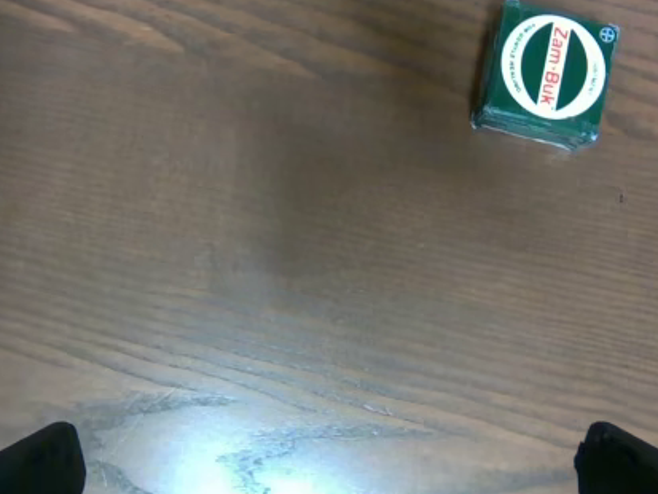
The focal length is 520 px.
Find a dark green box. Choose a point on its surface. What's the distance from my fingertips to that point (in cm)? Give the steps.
Where the fingertips would meet: pixel (321, 453), depth ≈ 9.5 cm
Dark green box: pixel (550, 48), depth ≈ 26.8 cm
Forward = object depth - fingertip depth = 26.8 - 9.5 = 17.3 cm
Right of the fingertips ≈ 11.8 cm
Down from the fingertips ≈ -14.9 cm
Total distance = √(forward² + right² + down²) = √(17.3² + 11.8² + (-14.9)²) = 25.7 cm
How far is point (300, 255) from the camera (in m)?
0.283
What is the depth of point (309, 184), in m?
0.285
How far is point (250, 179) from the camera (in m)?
0.285
